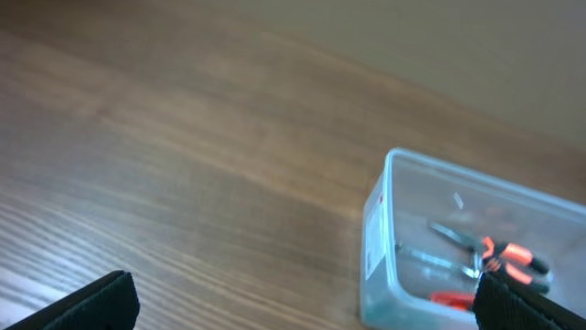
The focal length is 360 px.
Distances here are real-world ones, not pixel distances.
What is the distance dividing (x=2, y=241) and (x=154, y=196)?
0.447ft

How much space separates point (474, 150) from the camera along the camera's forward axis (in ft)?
2.054

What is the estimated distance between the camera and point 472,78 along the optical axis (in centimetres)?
68.4

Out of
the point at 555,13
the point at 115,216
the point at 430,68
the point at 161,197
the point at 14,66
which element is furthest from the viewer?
the point at 430,68

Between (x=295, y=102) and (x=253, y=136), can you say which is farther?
(x=295, y=102)

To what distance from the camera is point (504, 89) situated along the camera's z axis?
0.683m

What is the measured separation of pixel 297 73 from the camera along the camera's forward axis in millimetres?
645

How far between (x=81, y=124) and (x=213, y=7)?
1.300ft

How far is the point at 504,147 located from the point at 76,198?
0.685 m

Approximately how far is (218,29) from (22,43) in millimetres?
302

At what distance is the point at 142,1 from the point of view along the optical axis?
2.216 ft

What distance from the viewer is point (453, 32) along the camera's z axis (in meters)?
0.635

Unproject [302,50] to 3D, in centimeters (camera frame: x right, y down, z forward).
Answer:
(1.9, -22.4, 70.1)

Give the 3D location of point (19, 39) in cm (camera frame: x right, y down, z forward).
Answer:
(-39.3, -18.1, 52.7)

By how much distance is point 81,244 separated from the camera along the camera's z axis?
0.356 m

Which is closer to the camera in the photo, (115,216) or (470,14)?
(115,216)

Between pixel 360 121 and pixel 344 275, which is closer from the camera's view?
pixel 344 275

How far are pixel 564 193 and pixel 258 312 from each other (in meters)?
0.584

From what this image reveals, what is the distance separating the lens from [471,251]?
46.9cm

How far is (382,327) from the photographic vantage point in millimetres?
362

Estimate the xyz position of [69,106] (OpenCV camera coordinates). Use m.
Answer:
(-0.285, -0.074, 0.467)

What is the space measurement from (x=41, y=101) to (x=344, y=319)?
0.450 meters

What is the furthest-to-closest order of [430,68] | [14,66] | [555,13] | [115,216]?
[430,68] > [555,13] > [14,66] > [115,216]
